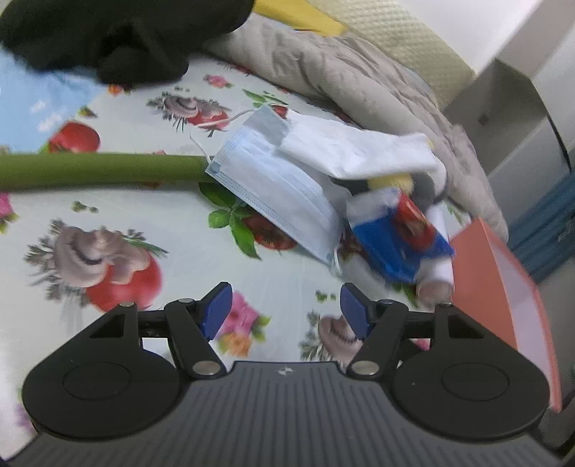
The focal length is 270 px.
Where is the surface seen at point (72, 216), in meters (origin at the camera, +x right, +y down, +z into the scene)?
(-0.186, -0.009, 0.179)

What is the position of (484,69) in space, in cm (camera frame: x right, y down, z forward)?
(146.4, -116.8, 132.1)

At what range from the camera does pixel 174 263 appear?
0.212 metres

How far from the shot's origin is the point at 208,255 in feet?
0.771

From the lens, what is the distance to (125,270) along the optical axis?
0.185m

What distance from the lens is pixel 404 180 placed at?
0.920 feet

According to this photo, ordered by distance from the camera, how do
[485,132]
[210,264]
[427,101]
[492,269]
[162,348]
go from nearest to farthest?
1. [162,348]
2. [210,264]
3. [492,269]
4. [427,101]
5. [485,132]

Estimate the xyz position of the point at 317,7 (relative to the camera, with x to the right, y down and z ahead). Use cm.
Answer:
(19.6, -138.8, 127.1)

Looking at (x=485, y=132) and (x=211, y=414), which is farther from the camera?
(x=485, y=132)

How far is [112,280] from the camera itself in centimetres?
17.4

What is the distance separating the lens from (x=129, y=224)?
8.22 inches

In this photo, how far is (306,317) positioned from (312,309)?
1.2 centimetres

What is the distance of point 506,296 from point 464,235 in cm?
16.3

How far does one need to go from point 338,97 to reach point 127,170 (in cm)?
47.4

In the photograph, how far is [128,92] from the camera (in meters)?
0.300

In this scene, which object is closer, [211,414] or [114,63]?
[211,414]

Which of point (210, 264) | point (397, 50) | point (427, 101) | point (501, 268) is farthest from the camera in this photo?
point (397, 50)

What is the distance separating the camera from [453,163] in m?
0.623

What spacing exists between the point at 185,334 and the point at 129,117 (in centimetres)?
31.3

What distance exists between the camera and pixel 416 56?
4.562 feet

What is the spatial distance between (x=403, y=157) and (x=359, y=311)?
0.227 meters

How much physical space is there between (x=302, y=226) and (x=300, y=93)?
412mm

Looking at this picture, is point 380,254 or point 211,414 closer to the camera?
point 211,414
